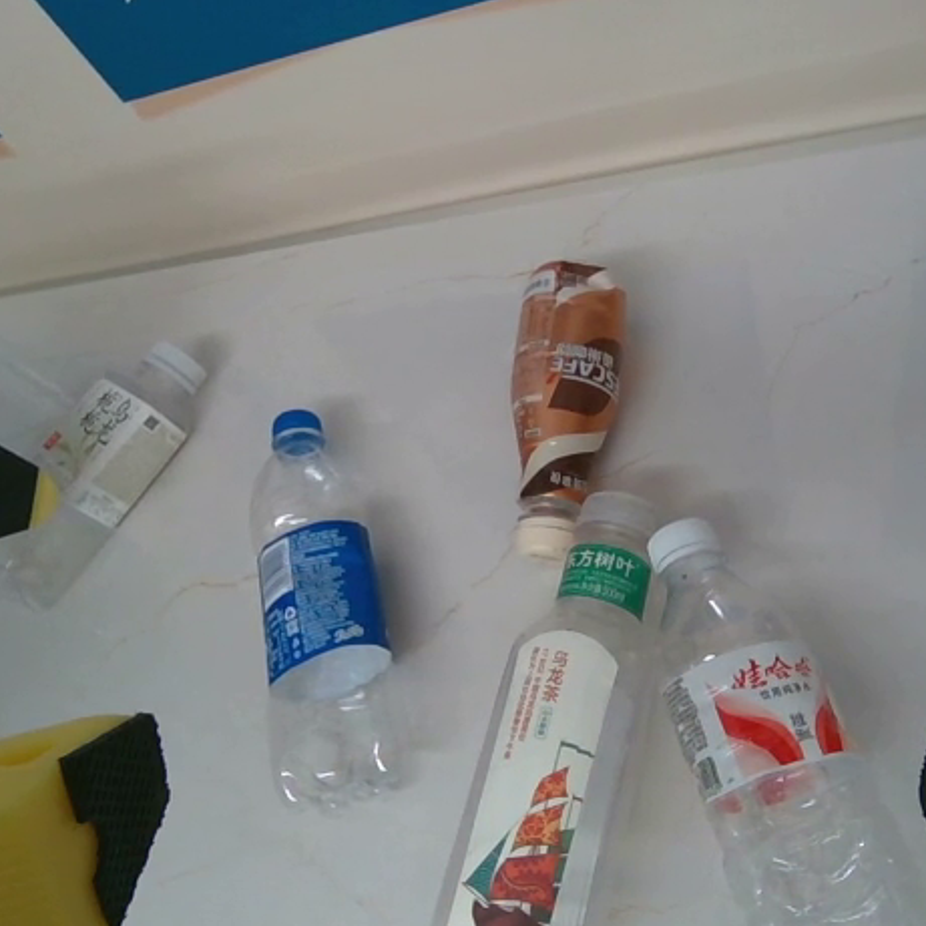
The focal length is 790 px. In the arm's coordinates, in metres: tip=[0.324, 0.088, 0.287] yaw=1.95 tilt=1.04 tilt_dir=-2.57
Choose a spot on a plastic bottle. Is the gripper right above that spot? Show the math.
Plastic bottle: pixel (822, 876)
Spot straight below the gripper: (736, 885)
Gap right in the image ≈ 0.029 m
Gap up in the image ≈ 0.002 m
Image right, in the arm's axes = (cos(yaw), sin(yaw)) = (cos(1.95), sin(1.95)) = (-0.370, 0.929)
Image up, in the arm's axes = (-sin(yaw), cos(yaw)) = (-0.929, -0.370)
Move = gap right × image right + gap up × image up = 0.029 × (-0.370, 0.929) + 0.002 × (-0.929, -0.370) = (-0.013, 0.026) m
Goal = tip + move = (0.324, 0.088) + (-0.013, 0.026) = (0.311, 0.114) m
Length of the move = √((-0.013)² + 0.026²) = 0.029 m
Lined up (within 0.02 m)? 0.029 ≥ 0.02, so no
